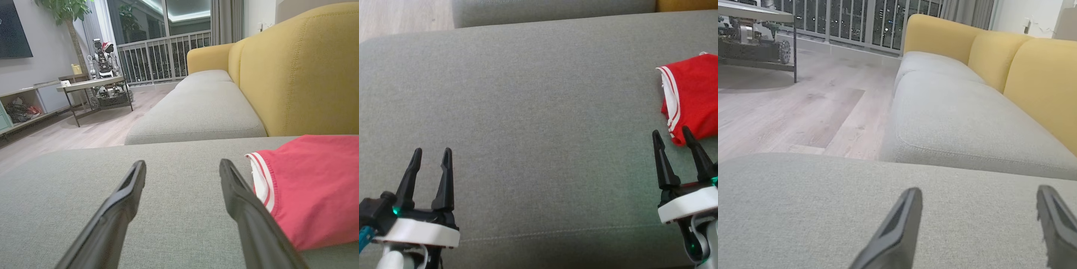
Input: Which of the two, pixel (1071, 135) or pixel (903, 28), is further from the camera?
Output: pixel (903, 28)
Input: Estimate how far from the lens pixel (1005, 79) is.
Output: 63.9 inches
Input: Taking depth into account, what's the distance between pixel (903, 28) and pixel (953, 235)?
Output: 133.0 inches
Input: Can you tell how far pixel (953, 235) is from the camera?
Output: 13.0 inches
